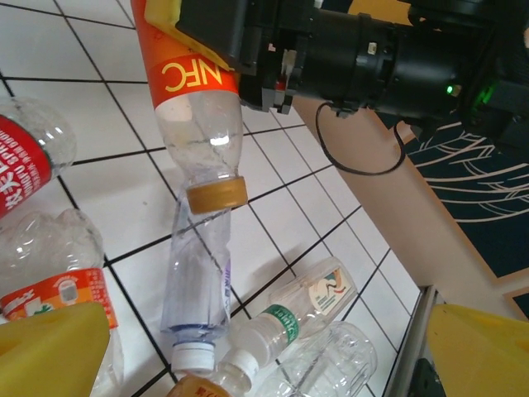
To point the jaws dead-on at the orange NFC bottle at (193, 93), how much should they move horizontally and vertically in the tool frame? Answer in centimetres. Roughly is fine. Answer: Left 4 centimetres and up 4 centimetres.
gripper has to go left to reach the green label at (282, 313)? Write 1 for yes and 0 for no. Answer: 0
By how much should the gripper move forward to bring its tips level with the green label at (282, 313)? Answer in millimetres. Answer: 161 millimetres.
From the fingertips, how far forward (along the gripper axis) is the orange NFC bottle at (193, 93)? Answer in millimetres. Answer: 135 millimetres.
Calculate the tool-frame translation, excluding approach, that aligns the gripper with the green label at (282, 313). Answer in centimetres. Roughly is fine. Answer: Right 2 centimetres and down 16 centimetres.
